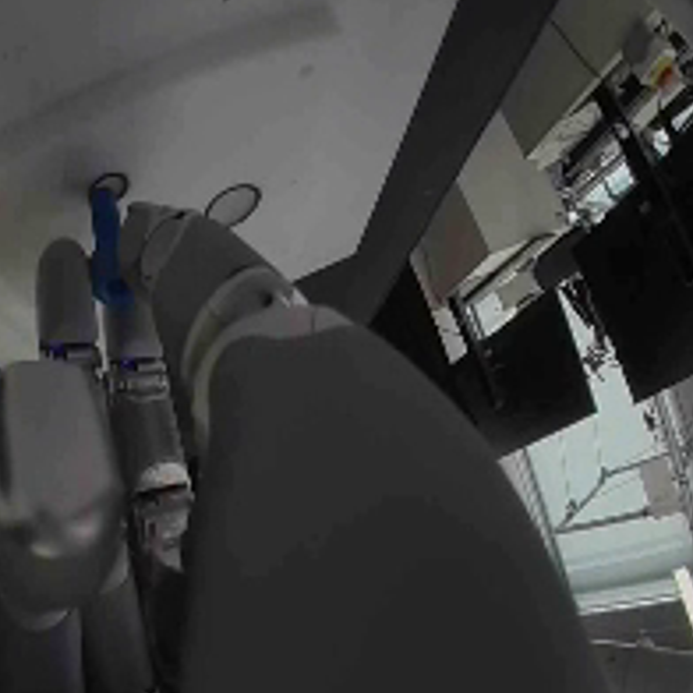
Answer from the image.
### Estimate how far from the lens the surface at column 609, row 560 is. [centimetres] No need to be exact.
approximately 322 centimetres

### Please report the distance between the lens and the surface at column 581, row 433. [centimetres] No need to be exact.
approximately 313 centimetres

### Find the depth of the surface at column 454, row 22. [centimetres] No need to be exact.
approximately 16 centimetres

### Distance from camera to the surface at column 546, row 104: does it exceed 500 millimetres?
yes

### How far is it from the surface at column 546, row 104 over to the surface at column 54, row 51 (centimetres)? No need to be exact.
approximately 106 centimetres

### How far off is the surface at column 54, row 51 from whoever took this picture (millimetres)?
approximately 85 millimetres

